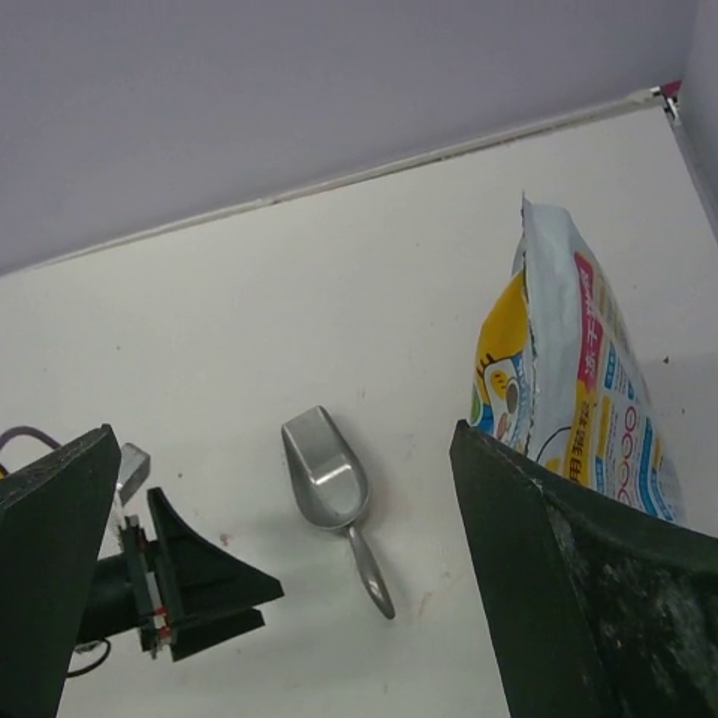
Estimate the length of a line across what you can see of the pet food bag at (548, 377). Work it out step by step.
Actual size ~ 12.3 cm
Edge pixels: (472, 403), (631, 350)
Size in pixels = sqrt((631 - 472)**2 + (403 - 350)**2) = 168 px
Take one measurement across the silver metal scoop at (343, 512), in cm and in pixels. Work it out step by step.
Actual size ~ 23.6 cm
Edge pixels: (296, 418), (394, 615)
Size in pixels = sqrt((394 - 296)**2 + (615 - 418)**2) = 220 px
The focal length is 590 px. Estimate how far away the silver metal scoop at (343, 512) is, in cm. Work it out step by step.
Depth = focal length * actual size / size in pixels = 590 * 23.6 / 220 = 63.3 cm
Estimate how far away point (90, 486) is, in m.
0.129
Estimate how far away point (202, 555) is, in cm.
42.7
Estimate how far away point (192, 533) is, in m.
0.425
